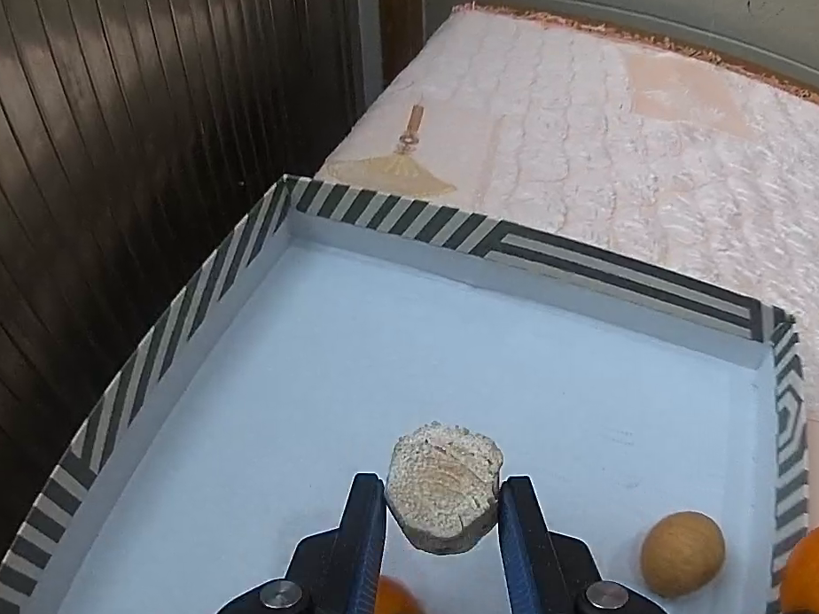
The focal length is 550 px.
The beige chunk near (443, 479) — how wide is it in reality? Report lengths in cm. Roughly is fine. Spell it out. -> Two centimetres
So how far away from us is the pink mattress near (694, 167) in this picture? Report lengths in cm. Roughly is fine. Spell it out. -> Thirty-one centimetres
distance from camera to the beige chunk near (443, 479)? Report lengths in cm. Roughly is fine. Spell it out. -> Eleven centimetres
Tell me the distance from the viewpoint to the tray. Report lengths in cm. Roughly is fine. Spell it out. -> Twenty-two centimetres
